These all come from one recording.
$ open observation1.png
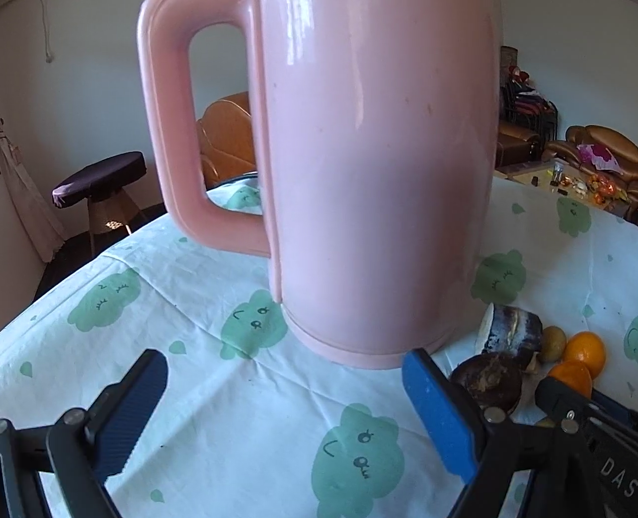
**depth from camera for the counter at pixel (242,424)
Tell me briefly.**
Its depth is about 144 millimetres.

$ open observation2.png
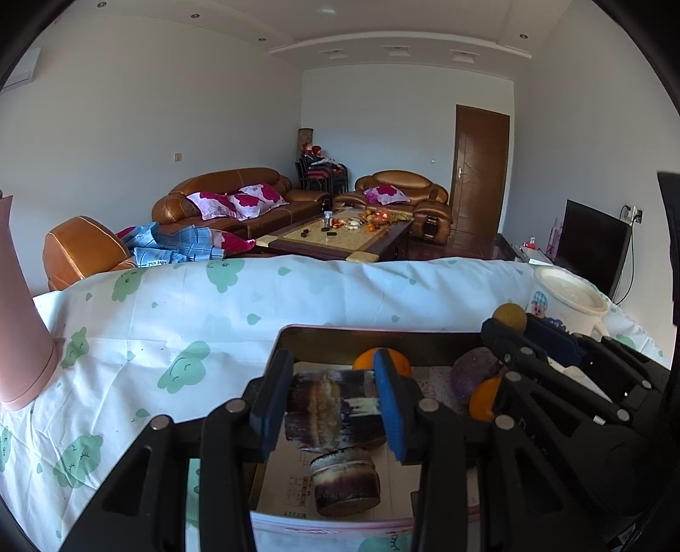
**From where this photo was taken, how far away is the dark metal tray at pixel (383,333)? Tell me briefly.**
Roughly 207 millimetres.

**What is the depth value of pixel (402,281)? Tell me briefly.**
About 277 millimetres.

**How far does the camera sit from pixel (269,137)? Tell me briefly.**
Looks like 3350 millimetres.

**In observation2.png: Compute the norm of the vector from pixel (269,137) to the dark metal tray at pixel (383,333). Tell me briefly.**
Close to 4044 millimetres.

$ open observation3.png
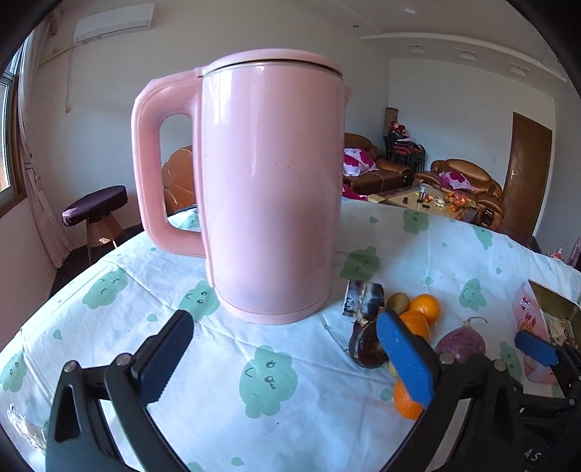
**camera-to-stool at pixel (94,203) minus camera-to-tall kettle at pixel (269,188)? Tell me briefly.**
1017 millimetres more distance.

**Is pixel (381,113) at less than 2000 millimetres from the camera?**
No

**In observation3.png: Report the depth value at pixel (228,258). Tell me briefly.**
184 millimetres or so.

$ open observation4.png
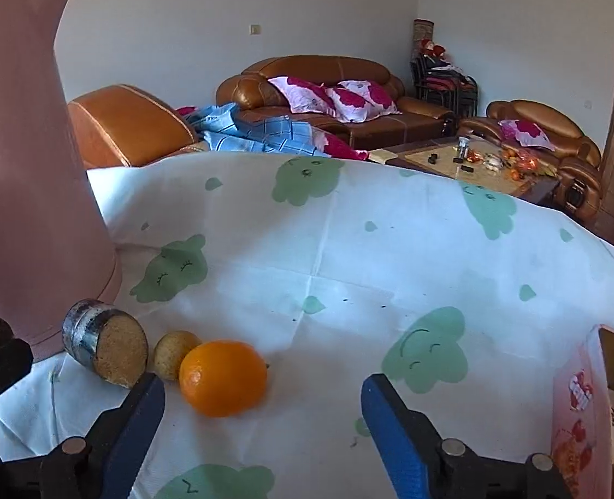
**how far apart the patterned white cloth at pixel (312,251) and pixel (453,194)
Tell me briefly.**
approx 109 millimetres

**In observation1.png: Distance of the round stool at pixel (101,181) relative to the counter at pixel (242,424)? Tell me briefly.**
Somewhere around 1676 millimetres.

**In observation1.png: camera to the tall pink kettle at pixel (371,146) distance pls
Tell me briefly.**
111 millimetres, roughly.

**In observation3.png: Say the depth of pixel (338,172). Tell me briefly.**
Somewhere near 174 millimetres.

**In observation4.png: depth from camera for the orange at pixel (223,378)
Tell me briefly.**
131 millimetres from the camera.

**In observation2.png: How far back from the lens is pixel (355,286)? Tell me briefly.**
271 millimetres.

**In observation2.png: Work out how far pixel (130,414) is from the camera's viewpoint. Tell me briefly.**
It's roughly 153 millimetres from the lens.

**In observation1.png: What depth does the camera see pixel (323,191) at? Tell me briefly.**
129 millimetres, roughly.

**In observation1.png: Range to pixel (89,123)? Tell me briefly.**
Roughly 1427 millimetres from the viewpoint.

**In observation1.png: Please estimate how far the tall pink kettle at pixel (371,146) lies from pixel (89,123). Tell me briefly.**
They're about 2173 millimetres apart.

